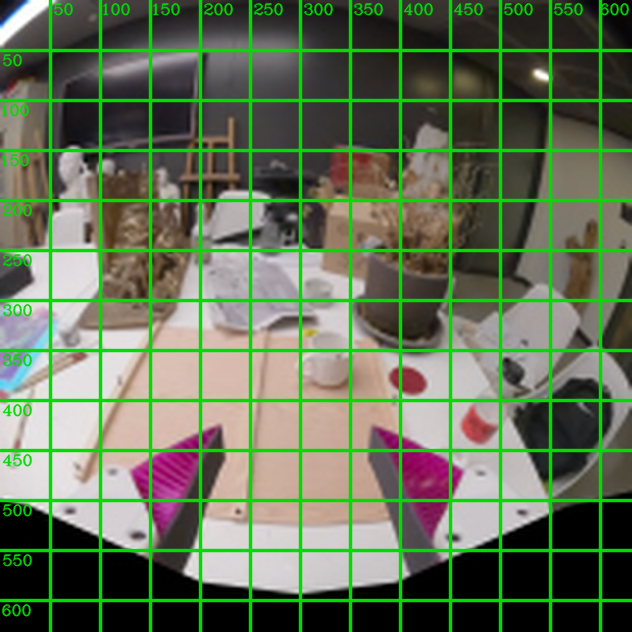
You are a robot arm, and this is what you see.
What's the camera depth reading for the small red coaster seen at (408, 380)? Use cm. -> approx. 65.5 centimeters
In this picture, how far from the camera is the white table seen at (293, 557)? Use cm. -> approx. 31.2 centimeters
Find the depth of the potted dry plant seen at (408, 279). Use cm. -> approx. 66.7 centimeters
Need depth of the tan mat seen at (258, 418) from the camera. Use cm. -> approx. 51.8 centimeters
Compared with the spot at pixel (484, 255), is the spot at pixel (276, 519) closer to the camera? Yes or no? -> yes
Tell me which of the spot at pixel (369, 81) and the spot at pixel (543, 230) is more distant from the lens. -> the spot at pixel (543, 230)
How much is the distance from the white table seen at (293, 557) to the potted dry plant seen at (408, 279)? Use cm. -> approx. 59.2 centimeters
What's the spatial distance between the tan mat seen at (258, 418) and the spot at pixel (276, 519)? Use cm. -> approx. 19.6 centimeters
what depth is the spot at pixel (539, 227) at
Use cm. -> approx. 305.8 centimeters
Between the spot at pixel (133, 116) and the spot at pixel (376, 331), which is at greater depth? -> the spot at pixel (133, 116)
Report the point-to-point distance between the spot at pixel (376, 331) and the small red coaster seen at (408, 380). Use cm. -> approx. 14.2 centimeters
